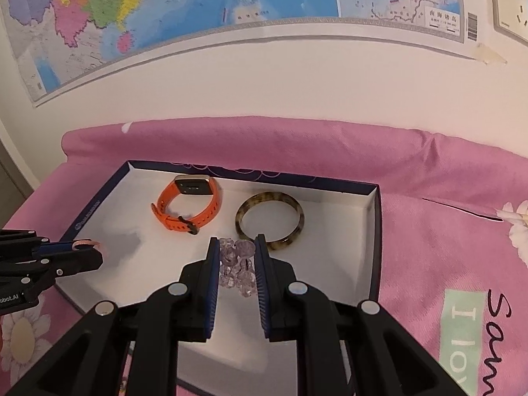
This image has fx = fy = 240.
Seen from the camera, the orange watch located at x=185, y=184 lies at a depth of 25 cm.
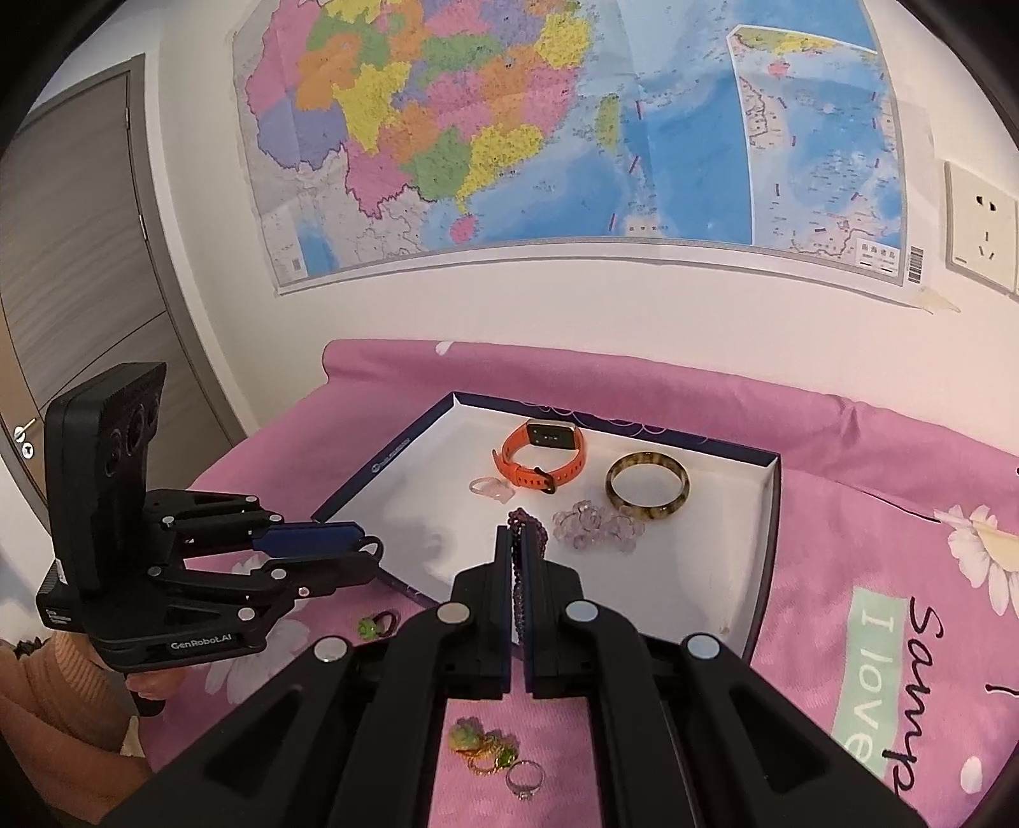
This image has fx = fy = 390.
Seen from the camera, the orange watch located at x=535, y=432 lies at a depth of 32 cm.
